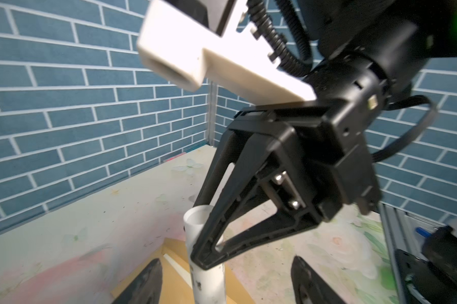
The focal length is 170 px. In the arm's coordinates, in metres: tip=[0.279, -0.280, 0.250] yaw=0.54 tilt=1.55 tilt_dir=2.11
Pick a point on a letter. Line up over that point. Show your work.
Letter: pixel (208, 281)
Going straight down, the gripper lands: below the image
Error right in the image ≈ -0.007 m
Error up in the image ≈ 0.009 m
Image right, in the arm's axes = (cos(yaw), sin(yaw)) = (cos(0.54), sin(0.54)) = (0.858, 0.514)
Image up, in the arm's axes = (-sin(yaw), cos(yaw)) = (-0.514, 0.858)
Move = error right · image right + error up · image up = -0.007 · (0.858, 0.514) + 0.009 · (-0.514, 0.858) = (-0.011, 0.004) m
New position = tip + move = (0.279, -0.280) + (-0.011, 0.004) = (0.268, -0.276) m
Length of the move = √((-0.011)² + 0.004²) = 0.012 m
Lined up already (within 0.02 m)? 0.012 < 0.02, so yes
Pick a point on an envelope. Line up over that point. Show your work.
Envelope: pixel (172, 262)
Going straight down, the gripper lands: below the image
Error right in the image ≈ -0.073 m
Error up in the image ≈ 0.158 m
Image right, in the arm's axes = (cos(yaw), sin(yaw)) = (cos(0.54), sin(0.54)) = (0.858, 0.514)
Image up, in the arm's axes = (-sin(yaw), cos(yaw)) = (-0.514, 0.858)
Move = error right · image right + error up · image up = -0.073 · (0.858, 0.514) + 0.158 · (-0.514, 0.858) = (-0.144, 0.098) m
New position = tip + move = (0.279, -0.280) + (-0.144, 0.098) = (0.135, -0.182) m
Length of the move = √((-0.144)² + 0.098²) = 0.174 m
Lined up already (within 0.02 m)? 0.174 ≥ 0.02, so no
